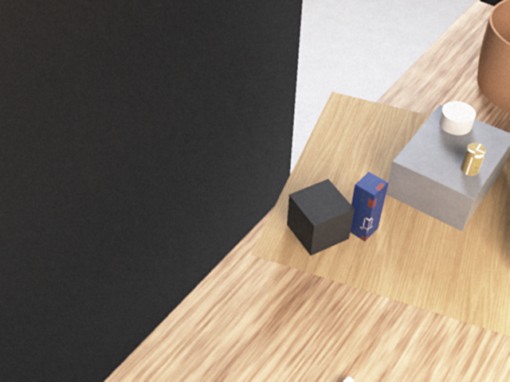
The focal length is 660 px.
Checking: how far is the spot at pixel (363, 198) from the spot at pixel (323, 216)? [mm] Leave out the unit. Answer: 49
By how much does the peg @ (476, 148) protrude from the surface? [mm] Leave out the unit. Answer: 33
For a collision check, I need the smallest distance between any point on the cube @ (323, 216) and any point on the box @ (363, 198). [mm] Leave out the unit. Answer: 5
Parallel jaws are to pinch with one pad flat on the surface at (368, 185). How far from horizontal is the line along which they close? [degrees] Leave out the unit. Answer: 89
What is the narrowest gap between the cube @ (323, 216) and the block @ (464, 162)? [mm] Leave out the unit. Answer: 81
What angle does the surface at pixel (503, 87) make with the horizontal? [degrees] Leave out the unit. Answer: 84
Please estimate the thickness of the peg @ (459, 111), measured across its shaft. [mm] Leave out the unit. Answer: 41
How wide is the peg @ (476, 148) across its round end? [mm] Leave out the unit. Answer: 21
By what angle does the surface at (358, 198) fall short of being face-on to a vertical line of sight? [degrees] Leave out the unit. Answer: 90
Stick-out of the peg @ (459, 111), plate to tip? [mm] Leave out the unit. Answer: 21
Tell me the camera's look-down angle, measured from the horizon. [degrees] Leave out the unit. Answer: 47
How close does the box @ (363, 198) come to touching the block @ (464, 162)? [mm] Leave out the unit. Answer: 54
